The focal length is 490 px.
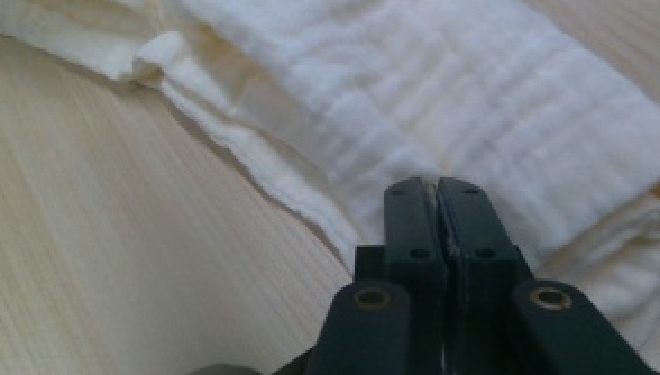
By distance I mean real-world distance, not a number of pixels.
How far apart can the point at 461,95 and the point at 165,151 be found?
3.44 inches

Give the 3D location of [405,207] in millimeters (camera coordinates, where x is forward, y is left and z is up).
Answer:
(89, -14, -4)

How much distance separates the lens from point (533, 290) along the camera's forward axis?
68 mm

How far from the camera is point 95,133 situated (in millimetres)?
160

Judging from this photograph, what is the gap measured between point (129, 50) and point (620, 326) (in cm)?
16.3

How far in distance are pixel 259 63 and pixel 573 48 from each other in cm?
7.6

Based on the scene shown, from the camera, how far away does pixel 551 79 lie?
10.0 centimetres

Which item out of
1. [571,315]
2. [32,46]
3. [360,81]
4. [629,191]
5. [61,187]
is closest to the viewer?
[571,315]

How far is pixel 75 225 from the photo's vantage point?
145 millimetres

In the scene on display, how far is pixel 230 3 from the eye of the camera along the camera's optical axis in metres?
0.14

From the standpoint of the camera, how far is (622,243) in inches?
3.29

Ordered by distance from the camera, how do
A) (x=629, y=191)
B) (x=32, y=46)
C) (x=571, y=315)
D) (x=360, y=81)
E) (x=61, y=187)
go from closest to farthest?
(x=571, y=315), (x=629, y=191), (x=360, y=81), (x=61, y=187), (x=32, y=46)

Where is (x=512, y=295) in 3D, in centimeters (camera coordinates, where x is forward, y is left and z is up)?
(6.7, -2.6, -1.5)

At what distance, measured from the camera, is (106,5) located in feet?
0.58

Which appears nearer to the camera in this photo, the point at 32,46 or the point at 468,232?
the point at 468,232

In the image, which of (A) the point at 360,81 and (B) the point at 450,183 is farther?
(A) the point at 360,81

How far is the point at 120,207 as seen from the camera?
0.14 m

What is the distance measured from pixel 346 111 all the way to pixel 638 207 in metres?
0.06

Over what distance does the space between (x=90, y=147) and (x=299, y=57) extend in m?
0.08

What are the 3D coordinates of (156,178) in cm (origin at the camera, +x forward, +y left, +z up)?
(14.5, 4.9, 0.3)

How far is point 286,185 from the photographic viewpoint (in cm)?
11.4

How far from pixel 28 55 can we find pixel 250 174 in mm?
117

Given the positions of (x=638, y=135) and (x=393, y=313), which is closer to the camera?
(x=393, y=313)
